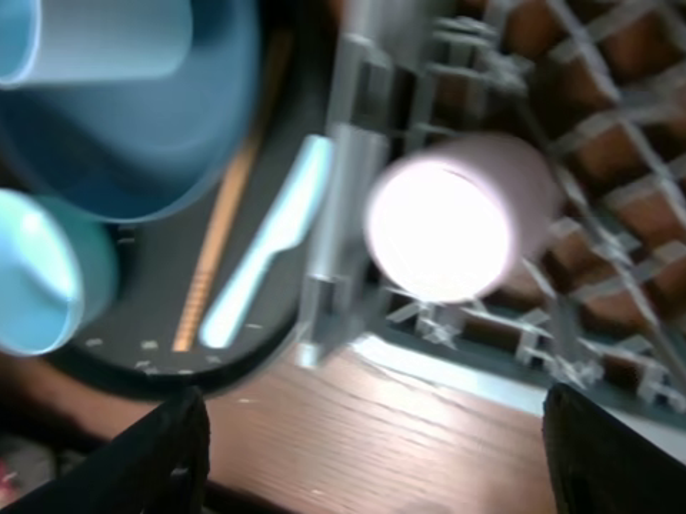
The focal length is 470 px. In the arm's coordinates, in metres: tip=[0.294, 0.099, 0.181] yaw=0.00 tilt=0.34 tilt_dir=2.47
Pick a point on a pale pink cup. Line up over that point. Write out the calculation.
Pale pink cup: at (463, 206)
Spot straight below the gripper: (443, 300)
Gap right in the picture ≈ 0.006 m
Gap up in the picture ≈ 0.036 m
Picture right, in the arm's axes = (cos(yaw), sin(yaw)) = (cos(0.00), sin(0.00)) = (1.000, 0.000)
Picture up, in the arm's axes = (-sin(yaw), cos(yaw)) = (0.000, 1.000)
Move = gap right × picture right + gap up × picture up = 0.006 × (1.000, 0.000) + 0.036 × (0.000, 1.000) = (0.006, 0.036) m
New position = tip + move = (0.294, 0.099) + (0.006, 0.036) = (0.300, 0.135) m
Distance to move = √(0.006² + 0.036²) = 0.036 m
Lined up before the move (within 0.02 m)? 0.036 ≥ 0.02, so no
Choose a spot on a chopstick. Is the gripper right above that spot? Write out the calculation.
Chopstick: at (282, 40)
Spot straight below the gripper: (443, 300)
Gap right in the picture ≈ -0.114 m
Gap up in the picture ≈ 0.119 m
Picture right, in the arm's axes = (cos(yaw), sin(yaw)) = (cos(0.00), sin(0.00)) = (1.000, 0.000)
Picture up, in the arm's axes = (-sin(yaw), cos(yaw)) = (0.000, 1.000)
Move = gap right × picture right + gap up × picture up = -0.114 × (1.000, 0.000) + 0.119 × (0.000, 1.000) = (-0.114, 0.119) m
New position = tip + move = (0.294, 0.099) + (-0.114, 0.119) = (0.180, 0.218) m
Distance to move = √((-0.114)² + 0.119²) = 0.165 m
Lined up (within 0.02 m)? 0.165 ≥ 0.02, so no
